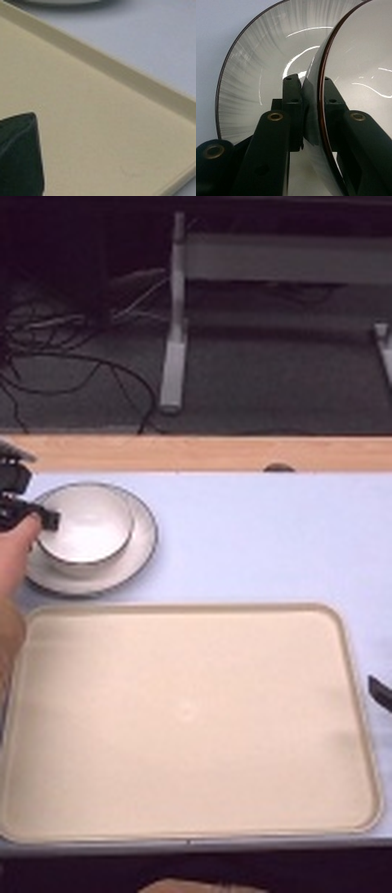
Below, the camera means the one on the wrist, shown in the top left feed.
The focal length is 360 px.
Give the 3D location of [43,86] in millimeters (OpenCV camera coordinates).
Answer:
(-35, -8, 251)

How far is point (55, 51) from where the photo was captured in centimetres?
29.7

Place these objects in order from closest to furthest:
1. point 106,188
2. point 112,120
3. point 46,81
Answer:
point 106,188
point 112,120
point 46,81

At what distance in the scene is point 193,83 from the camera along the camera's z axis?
0.872 ft

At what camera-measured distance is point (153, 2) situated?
0.430 metres

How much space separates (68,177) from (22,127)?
0.099 m

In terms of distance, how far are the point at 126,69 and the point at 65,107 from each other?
53 mm

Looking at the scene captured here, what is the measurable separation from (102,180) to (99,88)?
0.088 metres

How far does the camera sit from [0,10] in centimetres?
36.0

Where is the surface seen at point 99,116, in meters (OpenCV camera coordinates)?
(0.002, 0.011, 0.223)

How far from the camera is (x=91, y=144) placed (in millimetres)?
199

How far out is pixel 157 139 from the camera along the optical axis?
0.665ft

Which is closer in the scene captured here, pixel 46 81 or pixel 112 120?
pixel 112 120

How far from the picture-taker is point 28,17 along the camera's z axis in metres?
0.330

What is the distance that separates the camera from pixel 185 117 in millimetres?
218

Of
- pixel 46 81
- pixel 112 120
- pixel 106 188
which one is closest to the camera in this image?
pixel 106 188

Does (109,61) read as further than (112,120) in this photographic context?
Yes

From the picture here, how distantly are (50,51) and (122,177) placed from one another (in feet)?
0.489

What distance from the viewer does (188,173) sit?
165mm

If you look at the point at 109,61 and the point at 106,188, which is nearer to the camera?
the point at 106,188

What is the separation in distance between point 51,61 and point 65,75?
0.023 meters

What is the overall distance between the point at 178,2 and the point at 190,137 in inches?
10.87

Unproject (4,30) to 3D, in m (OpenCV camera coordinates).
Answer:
(-0.079, -0.058, 0.330)
